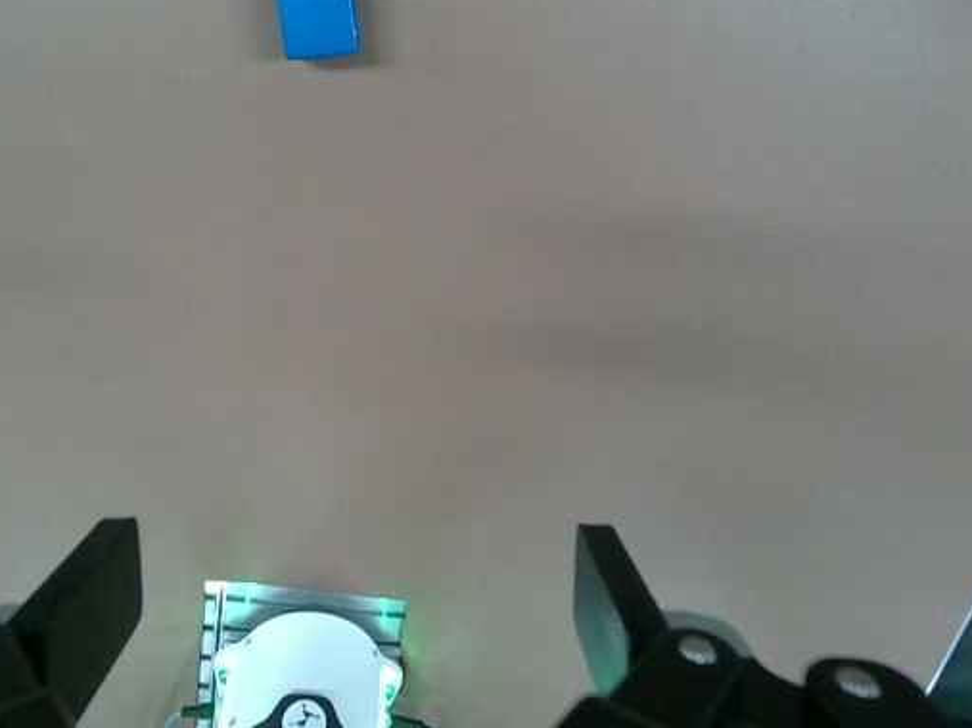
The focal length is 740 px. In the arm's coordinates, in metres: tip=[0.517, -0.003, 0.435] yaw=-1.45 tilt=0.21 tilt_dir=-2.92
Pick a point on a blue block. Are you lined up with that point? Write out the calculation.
Blue block: at (319, 14)
Spot straight below the gripper: (383, 171)
Error right in the image ≈ -0.040 m
Error up in the image ≈ 0.116 m
Image right, in the arm's axes = (cos(yaw), sin(yaw)) = (cos(-1.45), sin(-1.45)) = (0.121, -0.993)
Image up, in the arm's axes = (-sin(yaw), cos(yaw)) = (0.993, 0.121)
Move = error right × image right + error up × image up = -0.040 × (0.121, -0.993) + 0.116 × (0.993, 0.121) = (0.110, 0.054) m
New position = tip + move = (0.517, -0.003) + (0.110, 0.054) = (0.627, 0.051) m
Length of the move = √(0.110² + 0.054²) = 0.123 m
Lined up (within 0.02 m)? 0.123 ≥ 0.02, so no
